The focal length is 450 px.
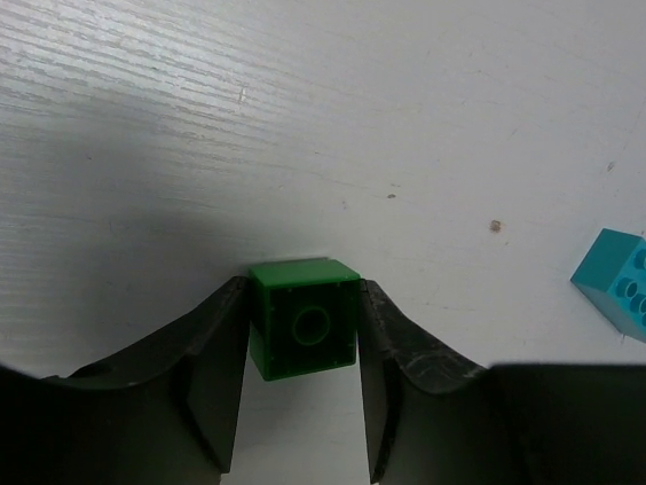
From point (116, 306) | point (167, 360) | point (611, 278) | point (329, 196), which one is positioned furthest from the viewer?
point (611, 278)

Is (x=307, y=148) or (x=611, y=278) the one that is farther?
(x=611, y=278)

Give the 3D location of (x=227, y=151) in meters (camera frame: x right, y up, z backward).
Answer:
(-0.030, 0.028, -0.139)

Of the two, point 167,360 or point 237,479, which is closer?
point 167,360

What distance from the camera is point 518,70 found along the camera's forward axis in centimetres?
17.8

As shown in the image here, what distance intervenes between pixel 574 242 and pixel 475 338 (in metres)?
0.069

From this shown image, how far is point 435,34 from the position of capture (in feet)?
0.521

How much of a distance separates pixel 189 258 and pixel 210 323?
0.047 metres

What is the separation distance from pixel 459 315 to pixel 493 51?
10.8cm

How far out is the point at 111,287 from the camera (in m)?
0.135

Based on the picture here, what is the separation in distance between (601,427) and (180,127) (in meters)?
0.127

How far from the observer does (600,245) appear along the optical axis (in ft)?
0.718

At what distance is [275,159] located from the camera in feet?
0.479

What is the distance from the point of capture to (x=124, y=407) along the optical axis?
0.053 m

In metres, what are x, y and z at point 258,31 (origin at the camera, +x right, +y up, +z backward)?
(-0.020, 0.064, -0.134)

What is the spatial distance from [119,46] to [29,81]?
0.025 meters

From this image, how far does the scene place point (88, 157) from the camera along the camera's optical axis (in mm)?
124

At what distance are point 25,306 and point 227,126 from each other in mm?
78

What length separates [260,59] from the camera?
13.6cm

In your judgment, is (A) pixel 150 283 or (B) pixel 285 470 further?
(B) pixel 285 470

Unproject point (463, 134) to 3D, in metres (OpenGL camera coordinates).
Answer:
(0.055, 0.042, -0.174)

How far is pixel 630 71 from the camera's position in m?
0.204

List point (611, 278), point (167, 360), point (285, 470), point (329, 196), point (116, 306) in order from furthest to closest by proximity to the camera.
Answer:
point (611, 278)
point (285, 470)
point (329, 196)
point (116, 306)
point (167, 360)
